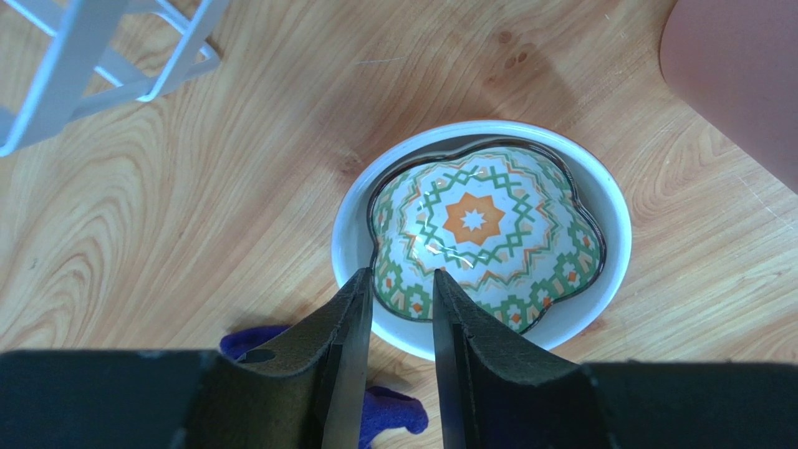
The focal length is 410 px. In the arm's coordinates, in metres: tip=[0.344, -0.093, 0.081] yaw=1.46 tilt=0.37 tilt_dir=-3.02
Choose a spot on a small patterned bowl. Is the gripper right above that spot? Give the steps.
Small patterned bowl: pixel (477, 214)
Going straight down, the gripper lands at: (413, 217)
Offset right in the image: about 0.031 m
Offset up in the image: about 0.000 m
Image right, in the arm's axes = (cos(yaw), sin(yaw)) = (cos(1.46), sin(1.46)) = (0.111, 0.994)
Image up, in the arm's axes = (-sin(yaw), cos(yaw)) = (-0.994, 0.111)
Move = offset right * image right + offset up * image up = 0.031 * (0.111, 0.994) + 0.000 * (-0.994, 0.111) = (0.003, 0.031) m
Goal = tip + move = (0.344, -0.093) + (0.003, 0.031) = (0.347, -0.062) m
Length of the move = sqrt(0.003^2 + 0.031^2) = 0.031 m
Lined up (within 0.02 m)? 0.031 >= 0.02, so no
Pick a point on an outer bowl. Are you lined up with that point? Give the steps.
Outer bowl: pixel (569, 317)
Going straight down, the gripper lands at: (413, 217)
Offset right in the image: about 0.072 m
Offset up in the image: about -0.031 m
Image right, in the arm's axes = (cos(yaw), sin(yaw)) = (cos(1.46), sin(1.46)) = (0.111, 0.994)
Image up, in the arm's axes = (-sin(yaw), cos(yaw)) = (-0.994, 0.111)
Move = offset right * image right + offset up * image up = 0.072 * (0.111, 0.994) + (-0.031) * (-0.994, 0.111) = (0.039, 0.068) m
Goal = tip + move = (0.344, -0.093) + (0.039, 0.068) = (0.383, -0.025) m
Length of the move = sqrt(0.039^2 + 0.068^2) = 0.078 m
Lined up (within 0.02 m)? 0.078 >= 0.02, so no
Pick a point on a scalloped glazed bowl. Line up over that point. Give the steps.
Scalloped glazed bowl: pixel (444, 144)
Going straight down, the gripper lands at: (413, 217)
Offset right in the image: about 0.013 m
Offset up in the image: about 0.045 m
Image right, in the arm's axes = (cos(yaw), sin(yaw)) = (cos(1.46), sin(1.46)) = (0.111, 0.994)
Image up, in the arm's axes = (-sin(yaw), cos(yaw)) = (-0.994, 0.111)
Move = offset right * image right + offset up * image up = 0.013 * (0.111, 0.994) + 0.045 * (-0.994, 0.111) = (-0.043, 0.018) m
Goal = tip + move = (0.344, -0.093) + (-0.043, 0.018) = (0.301, -0.075) m
Length of the move = sqrt((-0.043)^2 + 0.018^2) = 0.047 m
Lined up before the move (within 0.02 m)? 0.047 >= 0.02, so no
